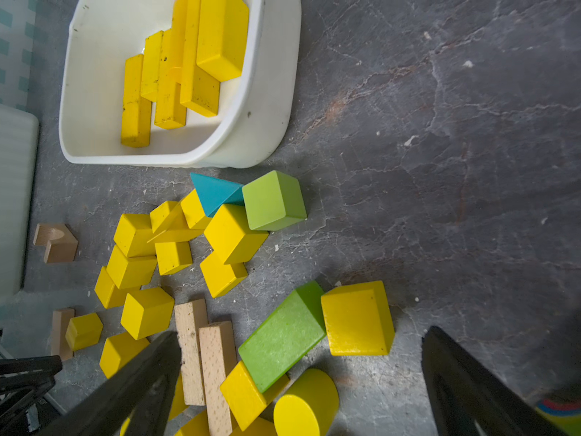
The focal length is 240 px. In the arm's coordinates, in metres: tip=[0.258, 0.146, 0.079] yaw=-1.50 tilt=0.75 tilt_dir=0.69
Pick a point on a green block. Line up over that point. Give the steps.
Green block: at (292, 329)
Spot straight below the gripper: (335, 321)
Gap right in the image ~ -0.027 m
Gap up in the image ~ -0.008 m
Image right, in the arm's axes = (cos(yaw), sin(yaw)) = (cos(-1.50), sin(-1.50)) = (0.071, -0.997)
Image up, in the arm's axes = (-sin(yaw), cos(yaw)) = (0.997, 0.071)
Move = gap right * image right + gap up * image up = -0.027 * (0.071, -0.997) + (-0.008) * (0.997, 0.071) = (-0.010, 0.026) m
Target = tip + move = (0.258, 0.146) + (-0.010, 0.026) = (0.248, 0.172) m
Distance to move = sqrt((-0.010)**2 + 0.026**2) = 0.028 m
Lined up to begin with (within 0.02 m)? 0.028 >= 0.02, so no
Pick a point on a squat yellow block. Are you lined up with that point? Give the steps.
Squat yellow block: at (147, 314)
Spot straight below the gripper: (335, 321)
Gap right in the image ~ -0.177 m
Gap up in the image ~ -0.020 m (measured in the arm's xy plane; from this camera angle, the point appears above the landing spot)
Image right, in the arm's axes = (cos(yaw), sin(yaw)) = (cos(-1.50), sin(-1.50)) = (0.071, -0.997)
Image up, in the arm's axes = (-sin(yaw), cos(yaw)) = (0.997, 0.071)
Move = gap right * image right + gap up * image up = -0.177 * (0.071, -0.997) + (-0.020) * (0.997, 0.071) = (-0.033, 0.175) m
Target = tip + move = (0.258, 0.146) + (-0.033, 0.175) = (0.225, 0.321) m
Distance to move = sqrt((-0.033)**2 + 0.175**2) = 0.178 m
Lined up (within 0.02 m)? 0.178 >= 0.02, so no
